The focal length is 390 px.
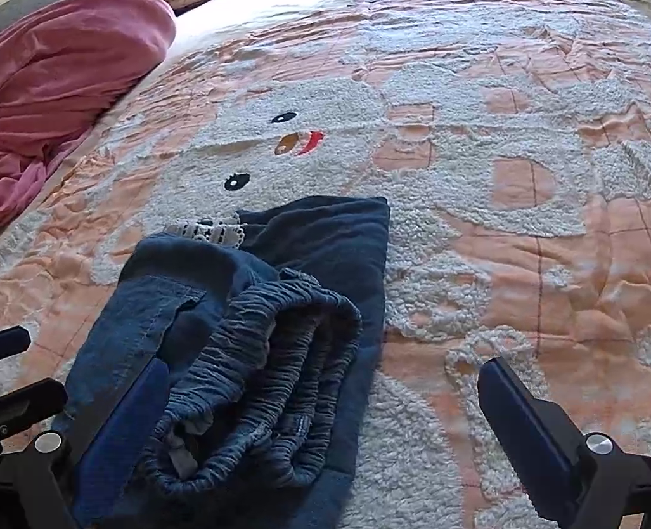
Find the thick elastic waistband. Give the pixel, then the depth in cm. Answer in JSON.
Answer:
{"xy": [277, 356], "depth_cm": 15.6}

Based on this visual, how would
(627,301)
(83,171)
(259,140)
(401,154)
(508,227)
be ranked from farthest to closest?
(83,171) > (259,140) > (401,154) > (508,227) > (627,301)

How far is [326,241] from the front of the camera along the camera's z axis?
0.225m

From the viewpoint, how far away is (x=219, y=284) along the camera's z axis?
0.651 feet

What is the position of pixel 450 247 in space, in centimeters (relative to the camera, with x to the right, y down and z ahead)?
(7.6, -1.0, 22.8)

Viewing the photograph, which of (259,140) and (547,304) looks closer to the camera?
(547,304)

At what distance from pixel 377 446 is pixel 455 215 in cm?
15.3

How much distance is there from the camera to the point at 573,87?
294 mm

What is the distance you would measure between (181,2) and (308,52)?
1.838 meters

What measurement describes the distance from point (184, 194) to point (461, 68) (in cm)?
32.8

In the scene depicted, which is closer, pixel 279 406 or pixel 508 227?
pixel 279 406

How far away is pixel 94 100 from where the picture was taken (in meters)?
0.736

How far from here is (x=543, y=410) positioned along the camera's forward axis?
0.260ft

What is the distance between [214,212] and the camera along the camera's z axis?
0.326m

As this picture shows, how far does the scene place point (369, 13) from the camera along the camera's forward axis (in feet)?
2.039

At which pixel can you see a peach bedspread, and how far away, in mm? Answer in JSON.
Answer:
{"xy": [612, 230], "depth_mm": 191}

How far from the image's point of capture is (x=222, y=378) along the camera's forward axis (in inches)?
5.67

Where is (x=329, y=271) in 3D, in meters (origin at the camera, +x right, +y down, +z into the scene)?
(0.002, 0.004, 0.215)

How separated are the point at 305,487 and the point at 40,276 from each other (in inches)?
15.32
